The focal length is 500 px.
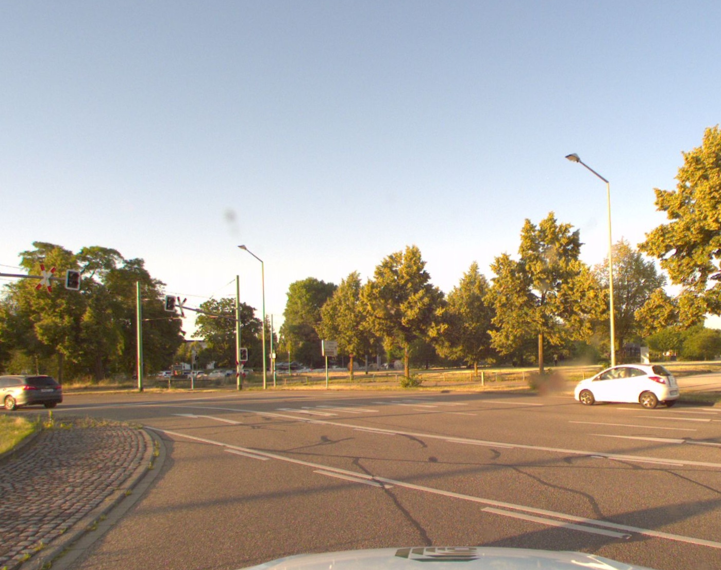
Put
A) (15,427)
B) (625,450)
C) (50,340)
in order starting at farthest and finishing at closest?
1. (50,340)
2. (15,427)
3. (625,450)

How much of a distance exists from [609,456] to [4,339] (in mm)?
46453

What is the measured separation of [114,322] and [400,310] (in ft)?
95.3

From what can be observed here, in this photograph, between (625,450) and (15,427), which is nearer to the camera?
(625,450)

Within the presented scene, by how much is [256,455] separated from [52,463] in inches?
117

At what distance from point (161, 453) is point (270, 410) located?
8.93 m

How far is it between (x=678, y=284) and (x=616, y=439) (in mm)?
14559

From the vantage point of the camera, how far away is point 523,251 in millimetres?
25381

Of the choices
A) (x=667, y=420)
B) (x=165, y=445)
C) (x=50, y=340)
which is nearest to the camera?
(x=165, y=445)

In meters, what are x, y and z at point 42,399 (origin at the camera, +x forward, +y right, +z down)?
(22.62, -13.11, 4.87)

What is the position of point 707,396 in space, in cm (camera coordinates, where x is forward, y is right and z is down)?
(1714, 1336, 410)

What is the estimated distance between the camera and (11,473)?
7465 mm

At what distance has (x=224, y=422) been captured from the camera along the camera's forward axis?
47.6 feet

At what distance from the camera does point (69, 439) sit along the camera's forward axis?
36.2 feet

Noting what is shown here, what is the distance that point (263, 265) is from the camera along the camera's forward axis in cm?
3956

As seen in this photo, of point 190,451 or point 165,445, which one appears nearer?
point 190,451

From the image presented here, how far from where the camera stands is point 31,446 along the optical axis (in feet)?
33.0

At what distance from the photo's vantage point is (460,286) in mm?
40261

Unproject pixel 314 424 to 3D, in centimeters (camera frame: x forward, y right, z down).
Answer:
(1295, -114, 361)

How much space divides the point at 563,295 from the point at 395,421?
14.8m

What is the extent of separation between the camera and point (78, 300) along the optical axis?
42996 mm

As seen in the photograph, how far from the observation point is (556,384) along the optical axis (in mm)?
24984

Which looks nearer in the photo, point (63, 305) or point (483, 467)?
point (483, 467)
